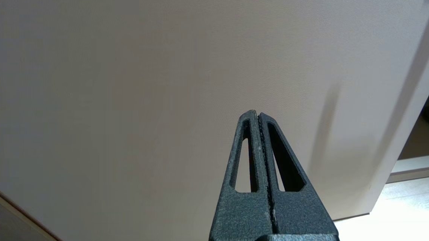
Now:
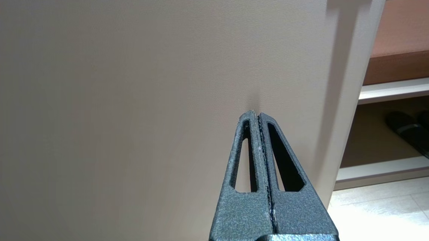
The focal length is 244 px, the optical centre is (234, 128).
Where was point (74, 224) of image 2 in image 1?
[133, 217]
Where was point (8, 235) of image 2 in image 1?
[69, 227]
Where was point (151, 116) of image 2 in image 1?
[233, 106]
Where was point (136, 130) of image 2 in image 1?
[216, 121]
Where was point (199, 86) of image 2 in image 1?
[286, 75]
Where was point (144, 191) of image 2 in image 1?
[209, 183]
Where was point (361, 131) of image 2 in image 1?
hidden
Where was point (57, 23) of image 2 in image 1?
[165, 10]
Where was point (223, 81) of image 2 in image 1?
[310, 70]
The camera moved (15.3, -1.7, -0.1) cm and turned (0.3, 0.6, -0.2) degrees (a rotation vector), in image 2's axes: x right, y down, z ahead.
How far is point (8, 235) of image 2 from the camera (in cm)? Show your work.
Match in image 1: (69, 227)
Lens distortion: small
With the camera's turn undone = (69, 227) rotated by (-0.3, -0.6, 0.2) degrees = (65, 229)
Parallax in x = 65 − 8 = 57 px
Pixels from centre = 65 − 234 = -169 px
Depth = (focal length × move right − pixels from centre × move ahead) ÷ parallax = (244 × 15.3 − (-169) × (-0.1)) ÷ 57 = (3733.2 − 16.9) ÷ 57 = 3716.3 ÷ 57 = 65.2 cm
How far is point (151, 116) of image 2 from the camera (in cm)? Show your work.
Match in image 1: (233, 106)
Lens distortion: small
With the camera's turn undone = (233, 106) rotated by (-0.3, -0.6, 0.2) degrees = (231, 107)
Parallax in x = 231 − 151 = 80 px
Pixels from centre = 231 − 234 = -3 px
Depth = (focal length × move right − pixels from centre × move ahead) ÷ parallax = (244 × 15.3 − (-3) × (-0.1)) ÷ 80 = (3733.2 − 0.3) ÷ 80 = 3732.9 ÷ 80 = 46.7 cm
